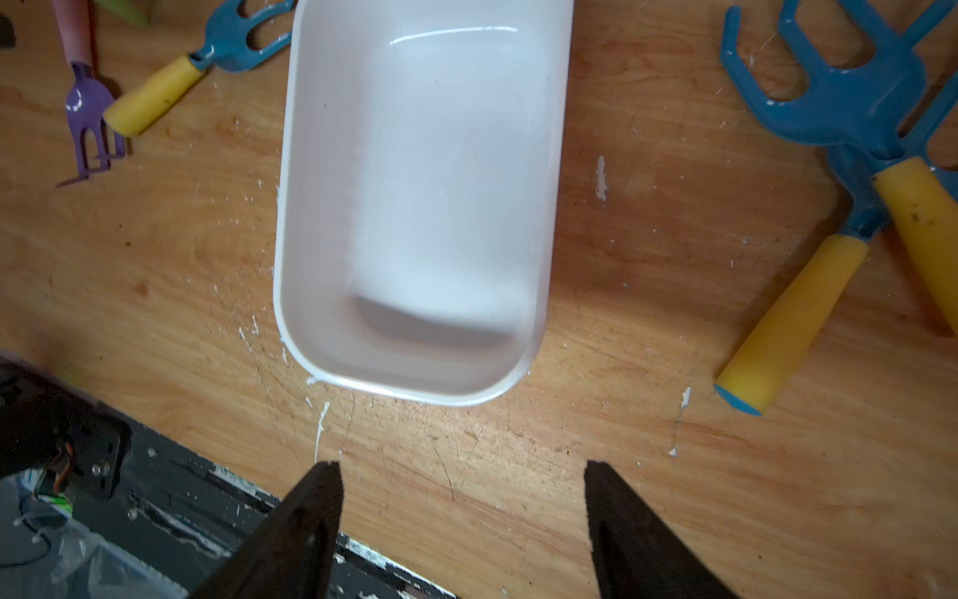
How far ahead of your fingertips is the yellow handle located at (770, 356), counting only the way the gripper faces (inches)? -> About 3.5 inches, forward only.
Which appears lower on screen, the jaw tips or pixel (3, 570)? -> Pixel (3, 570) is lower in the frame.
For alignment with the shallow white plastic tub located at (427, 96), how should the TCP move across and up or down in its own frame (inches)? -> The gripper should go 1.3 inches left and 3.9 inches up.
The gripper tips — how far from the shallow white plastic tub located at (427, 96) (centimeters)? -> 24.6 centimeters, roughly.
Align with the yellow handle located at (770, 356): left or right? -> My answer: right.
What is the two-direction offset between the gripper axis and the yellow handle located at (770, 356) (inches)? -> To line the gripper up with the yellow handle located at (770, 356) in its own frame, it should move 6.5 inches right and 1.0 inches down.
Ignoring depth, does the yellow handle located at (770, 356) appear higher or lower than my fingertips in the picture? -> The yellow handle located at (770, 356) is higher in the picture.
